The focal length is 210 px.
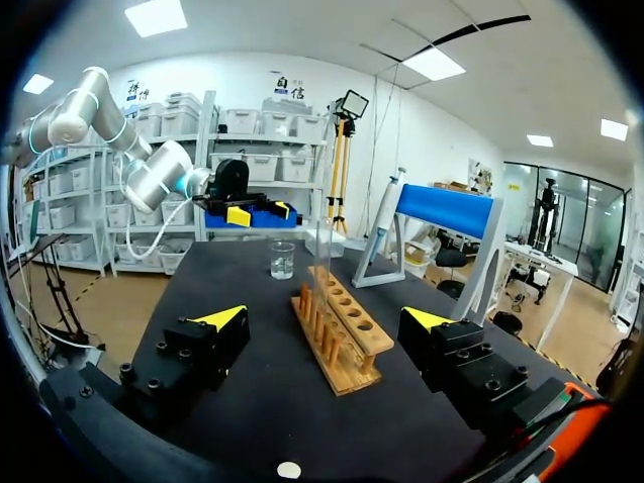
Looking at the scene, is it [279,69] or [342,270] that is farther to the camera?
[279,69]

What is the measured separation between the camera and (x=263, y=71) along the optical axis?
1852mm

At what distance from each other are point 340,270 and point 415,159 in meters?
2.989

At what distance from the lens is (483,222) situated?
0.260m

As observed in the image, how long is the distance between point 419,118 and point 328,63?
1660 millimetres

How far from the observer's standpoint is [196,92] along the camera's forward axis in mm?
1675

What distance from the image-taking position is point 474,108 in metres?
2.328

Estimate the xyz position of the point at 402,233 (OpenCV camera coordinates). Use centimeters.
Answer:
(21.1, -1.9, 52.8)

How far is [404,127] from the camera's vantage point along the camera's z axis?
2.691 meters

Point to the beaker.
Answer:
(282,261)

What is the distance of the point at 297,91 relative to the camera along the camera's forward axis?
207.3cm

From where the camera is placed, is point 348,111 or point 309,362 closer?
point 309,362

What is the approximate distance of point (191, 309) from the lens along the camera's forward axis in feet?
1.176

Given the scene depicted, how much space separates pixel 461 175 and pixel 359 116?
2893 millimetres

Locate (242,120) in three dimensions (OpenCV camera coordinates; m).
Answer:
(-0.704, -1.047, 1.552)

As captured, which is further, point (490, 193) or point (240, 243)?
point (490, 193)

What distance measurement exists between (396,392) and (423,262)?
7.408 feet

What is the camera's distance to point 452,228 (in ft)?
1.034
